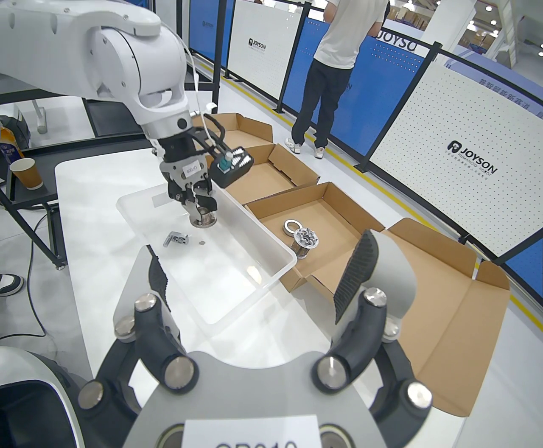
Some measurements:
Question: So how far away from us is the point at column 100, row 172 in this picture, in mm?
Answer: Maybe 518 mm.

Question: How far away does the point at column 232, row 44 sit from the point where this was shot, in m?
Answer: Close to 2.933 m.

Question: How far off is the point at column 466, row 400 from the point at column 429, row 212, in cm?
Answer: They're about 204.8 cm apart.

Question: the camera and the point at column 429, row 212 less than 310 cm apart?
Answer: yes

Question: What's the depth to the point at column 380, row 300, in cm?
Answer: About 7.6 cm from the camera.

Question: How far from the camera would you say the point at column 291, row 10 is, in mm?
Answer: I'd estimate 2161 mm.

